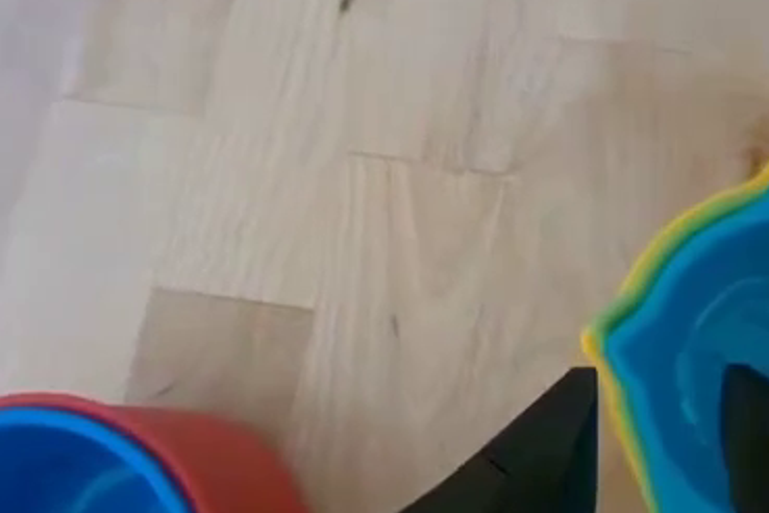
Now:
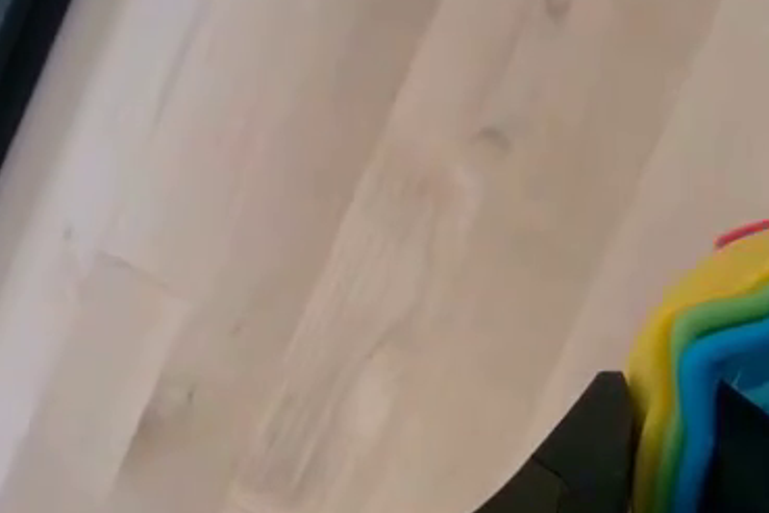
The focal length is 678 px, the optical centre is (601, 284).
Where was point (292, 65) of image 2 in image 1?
out of view
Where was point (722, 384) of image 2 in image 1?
on the gripper
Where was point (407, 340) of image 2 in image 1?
out of view
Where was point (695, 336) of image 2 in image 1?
moved
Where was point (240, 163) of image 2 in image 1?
out of view
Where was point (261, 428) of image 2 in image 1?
out of view
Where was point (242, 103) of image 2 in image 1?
out of view
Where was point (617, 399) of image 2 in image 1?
on the gripper
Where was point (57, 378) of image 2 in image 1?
out of view
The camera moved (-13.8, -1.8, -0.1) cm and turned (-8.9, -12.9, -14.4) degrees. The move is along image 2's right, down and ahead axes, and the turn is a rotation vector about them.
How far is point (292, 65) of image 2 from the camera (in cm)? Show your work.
Same point in image 1: out of view, so can't triangulate
Depth: about 25.0 cm
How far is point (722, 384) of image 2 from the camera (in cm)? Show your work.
Same point in image 1: it moves with the camera, so can't triangulate
Depth: about 9.5 cm
